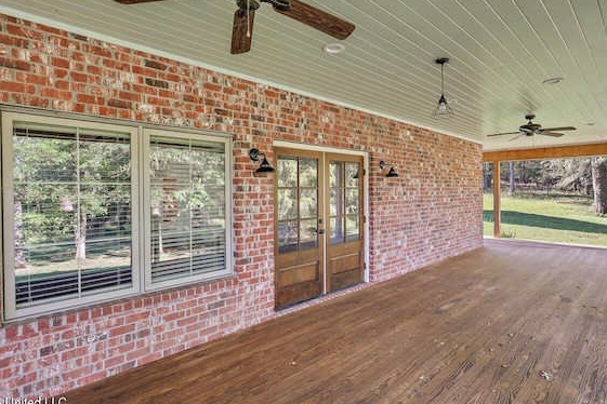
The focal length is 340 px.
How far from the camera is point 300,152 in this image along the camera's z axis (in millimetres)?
4284

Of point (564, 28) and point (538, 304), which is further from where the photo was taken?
point (538, 304)

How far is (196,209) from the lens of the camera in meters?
3.33

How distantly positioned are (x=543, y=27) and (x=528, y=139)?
6838 mm

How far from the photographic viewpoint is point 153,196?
305 centimetres

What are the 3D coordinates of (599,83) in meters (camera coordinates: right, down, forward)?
(3.34, -1.33, 3.60)

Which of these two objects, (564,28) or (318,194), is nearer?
(564,28)

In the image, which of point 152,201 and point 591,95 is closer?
point 152,201

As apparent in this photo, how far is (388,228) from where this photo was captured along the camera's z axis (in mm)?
5480

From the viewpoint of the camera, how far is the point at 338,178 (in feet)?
15.9

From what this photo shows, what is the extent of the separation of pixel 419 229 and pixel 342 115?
110 inches

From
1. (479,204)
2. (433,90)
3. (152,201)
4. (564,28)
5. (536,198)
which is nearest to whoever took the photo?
(564,28)

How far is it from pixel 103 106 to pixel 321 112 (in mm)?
2532

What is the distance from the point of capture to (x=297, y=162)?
14.0 feet

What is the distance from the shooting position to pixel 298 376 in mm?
2689

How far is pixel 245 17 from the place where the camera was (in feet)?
5.74

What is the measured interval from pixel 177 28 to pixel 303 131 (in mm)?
1963

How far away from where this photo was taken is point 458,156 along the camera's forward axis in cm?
754

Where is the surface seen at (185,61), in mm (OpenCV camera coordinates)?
(-1079, -1302, 3120)

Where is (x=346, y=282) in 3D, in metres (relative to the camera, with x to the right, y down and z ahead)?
(0.64, 1.18, 4.96)

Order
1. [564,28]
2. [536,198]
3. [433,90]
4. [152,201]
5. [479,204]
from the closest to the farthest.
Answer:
[564,28], [152,201], [433,90], [479,204], [536,198]

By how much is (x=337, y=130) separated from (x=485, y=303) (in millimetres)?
2987

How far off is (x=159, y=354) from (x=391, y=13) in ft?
10.8
